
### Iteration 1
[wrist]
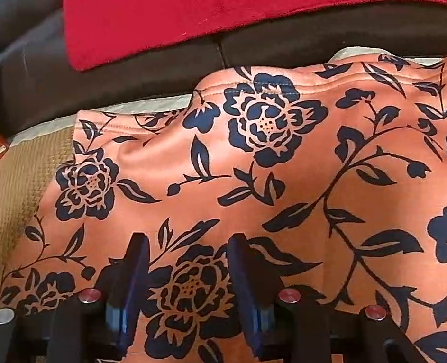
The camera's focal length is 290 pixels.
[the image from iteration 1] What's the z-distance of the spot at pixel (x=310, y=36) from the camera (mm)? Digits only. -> 284

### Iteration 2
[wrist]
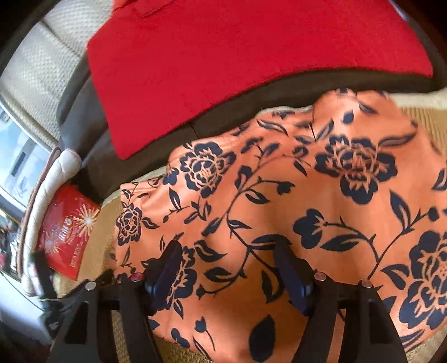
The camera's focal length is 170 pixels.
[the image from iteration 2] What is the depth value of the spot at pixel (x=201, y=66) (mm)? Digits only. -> 250
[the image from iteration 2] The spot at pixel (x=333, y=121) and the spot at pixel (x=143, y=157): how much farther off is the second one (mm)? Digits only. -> 267
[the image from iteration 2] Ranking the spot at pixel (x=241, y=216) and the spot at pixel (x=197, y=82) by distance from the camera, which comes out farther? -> spot at pixel (x=197, y=82)
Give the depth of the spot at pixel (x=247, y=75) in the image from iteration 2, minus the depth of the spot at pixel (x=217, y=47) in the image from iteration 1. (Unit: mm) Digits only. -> -88
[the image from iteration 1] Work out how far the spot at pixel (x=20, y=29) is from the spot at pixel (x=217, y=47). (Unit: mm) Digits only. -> 421
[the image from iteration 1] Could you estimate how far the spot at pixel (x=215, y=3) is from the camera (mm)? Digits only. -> 290
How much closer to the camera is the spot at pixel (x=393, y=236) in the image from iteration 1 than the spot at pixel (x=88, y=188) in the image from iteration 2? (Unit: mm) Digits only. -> 406
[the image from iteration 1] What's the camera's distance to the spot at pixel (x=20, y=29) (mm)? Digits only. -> 411
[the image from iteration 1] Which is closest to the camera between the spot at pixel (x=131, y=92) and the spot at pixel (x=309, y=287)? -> spot at pixel (x=309, y=287)
